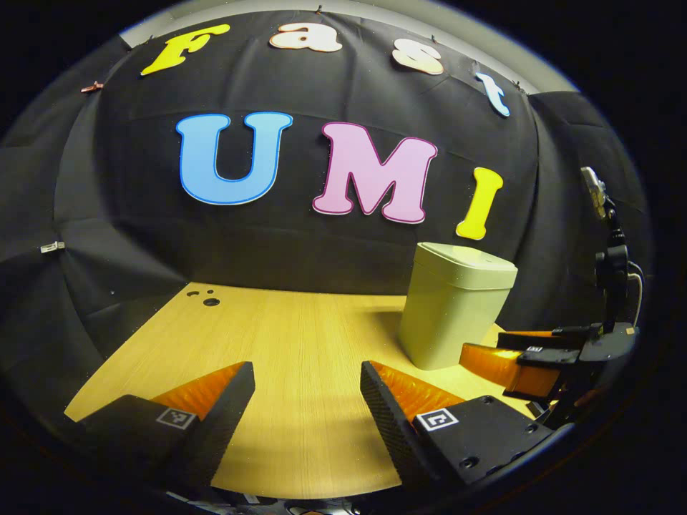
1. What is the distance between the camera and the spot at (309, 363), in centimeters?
Along the camera's viewing axis, the spot at (309, 363) is 44.7 cm out.
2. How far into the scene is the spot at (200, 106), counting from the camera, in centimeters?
In this image, the depth of the spot at (200, 106) is roughly 42.3 cm.
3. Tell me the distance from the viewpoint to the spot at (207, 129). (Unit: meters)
The spot at (207, 129) sits 0.462 m from the camera.
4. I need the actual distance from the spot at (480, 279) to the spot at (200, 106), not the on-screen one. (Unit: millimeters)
The actual distance between the spot at (480, 279) and the spot at (200, 106) is close to 836 mm.
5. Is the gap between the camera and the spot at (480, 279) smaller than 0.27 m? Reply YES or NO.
NO
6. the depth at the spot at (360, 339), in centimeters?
The spot at (360, 339) lies at roughly 56.1 cm from the camera.
